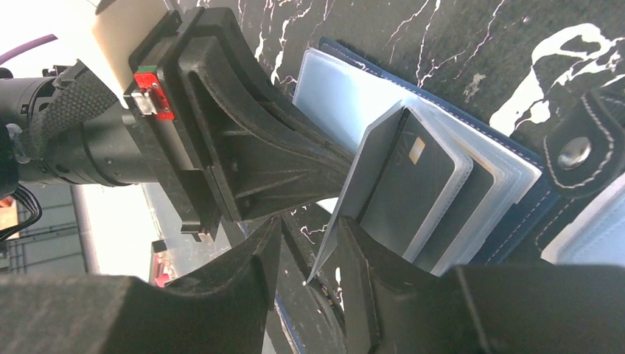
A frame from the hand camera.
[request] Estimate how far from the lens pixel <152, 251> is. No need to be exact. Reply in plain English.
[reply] In this image, the depth of pixel <152, 251> is roughly 0.77 meters.
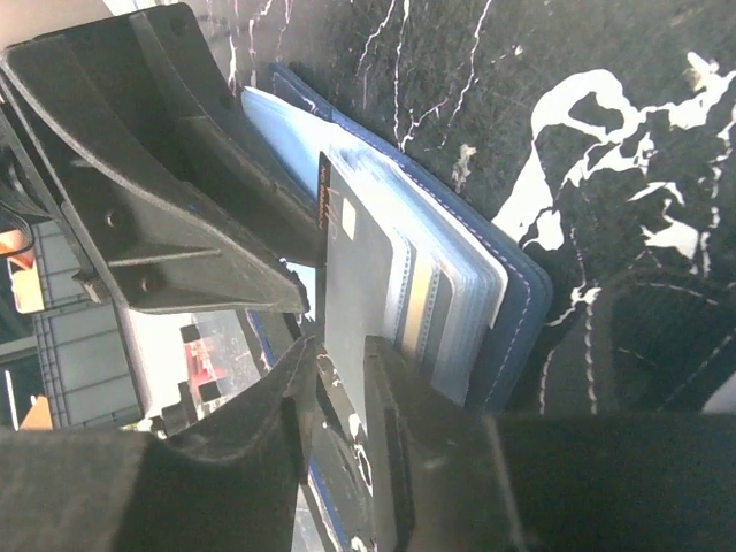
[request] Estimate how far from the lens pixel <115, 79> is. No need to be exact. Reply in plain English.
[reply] In this image, the depth of pixel <115, 79> is roughly 0.18 meters.
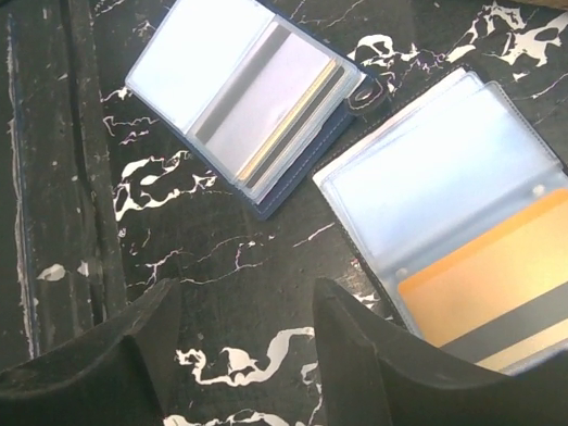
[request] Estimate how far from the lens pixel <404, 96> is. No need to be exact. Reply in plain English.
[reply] In this image, the depth of pixel <404, 96> is roughly 0.26 meters.
